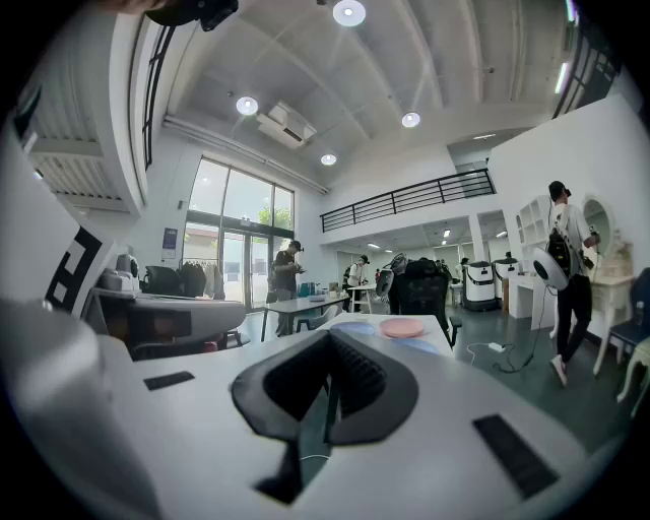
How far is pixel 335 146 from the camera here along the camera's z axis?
5.19 meters

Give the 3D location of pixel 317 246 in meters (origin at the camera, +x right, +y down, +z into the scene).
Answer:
(-0.488, -0.427, 6.161)

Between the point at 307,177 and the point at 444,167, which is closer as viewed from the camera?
the point at 444,167

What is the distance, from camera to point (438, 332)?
627 mm

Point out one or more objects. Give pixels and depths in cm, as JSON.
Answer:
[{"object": "pink plate", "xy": [402, 328], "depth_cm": 76.0}]

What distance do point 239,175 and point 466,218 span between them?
272.31 inches

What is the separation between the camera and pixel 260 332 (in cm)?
267.4

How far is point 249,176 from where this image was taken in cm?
436.4

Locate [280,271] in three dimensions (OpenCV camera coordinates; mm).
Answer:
(-806, 247, 2461)

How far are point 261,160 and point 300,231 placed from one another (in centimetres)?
273.5

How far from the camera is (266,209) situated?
481.6cm

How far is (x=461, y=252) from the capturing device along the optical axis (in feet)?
19.44

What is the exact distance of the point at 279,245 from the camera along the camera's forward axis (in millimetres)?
5065

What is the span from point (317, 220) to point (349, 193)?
1.75 metres

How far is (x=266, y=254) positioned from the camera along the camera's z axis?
15.352ft

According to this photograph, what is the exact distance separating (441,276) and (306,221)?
5.20 meters

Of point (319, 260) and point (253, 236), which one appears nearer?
point (253, 236)

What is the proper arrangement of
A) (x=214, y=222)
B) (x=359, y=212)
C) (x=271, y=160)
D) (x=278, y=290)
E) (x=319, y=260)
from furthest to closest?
(x=319, y=260)
(x=359, y=212)
(x=271, y=160)
(x=214, y=222)
(x=278, y=290)
